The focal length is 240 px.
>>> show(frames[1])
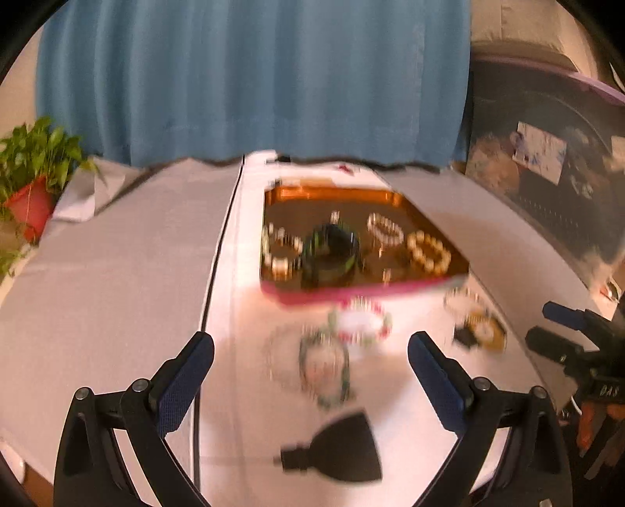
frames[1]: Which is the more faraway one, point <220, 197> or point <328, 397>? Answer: Point <220, 197>
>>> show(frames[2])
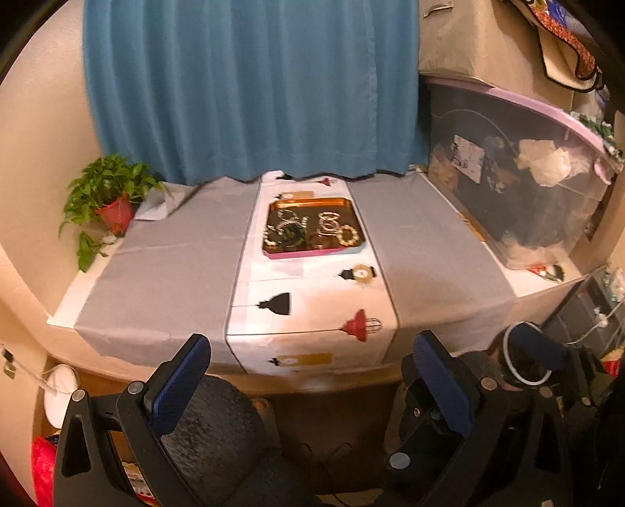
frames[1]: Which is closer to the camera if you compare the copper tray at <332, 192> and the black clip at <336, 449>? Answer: The black clip
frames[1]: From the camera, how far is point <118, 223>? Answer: About 33.4 centimeters
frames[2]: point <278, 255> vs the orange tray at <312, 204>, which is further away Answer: The orange tray at <312, 204>
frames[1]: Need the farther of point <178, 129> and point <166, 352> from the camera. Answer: Point <178, 129>
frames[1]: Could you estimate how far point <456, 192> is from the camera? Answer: About 51.4 centimeters
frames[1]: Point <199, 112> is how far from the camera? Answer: About 44.7 centimeters
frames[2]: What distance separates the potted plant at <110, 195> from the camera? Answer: About 59.6 centimeters
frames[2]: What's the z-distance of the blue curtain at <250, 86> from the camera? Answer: About 63.8 centimeters
